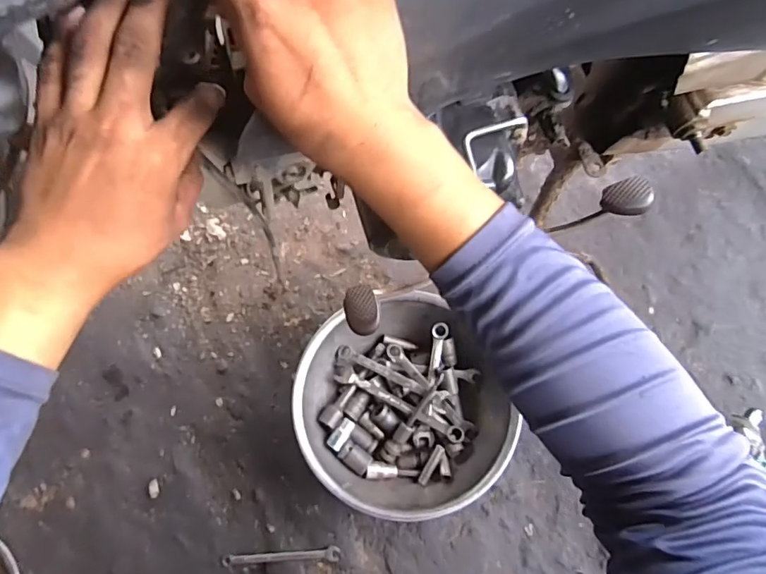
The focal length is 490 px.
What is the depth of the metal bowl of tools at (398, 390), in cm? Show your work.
Edges: (333, 313), (462, 509)
True size across the line of sight: about 29.7 cm
Apparent size = sqrt((462 - 333)^2 + (509 - 313)^2) = 235 px
Distance from the camera = focal length * true size / apparent size = 490 * 29.7 / 235 = 61.9 cm
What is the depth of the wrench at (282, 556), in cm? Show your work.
Edges: (222, 558), (340, 554)
True size across the line of sight: about 14.6 cm
Apparent size = sqrt((340 - 222)^2 + (558 - 554)^2) = 118 px
Distance from the camera = focal length * true size / apparent size = 490 * 14.6 / 118 = 60.6 cm
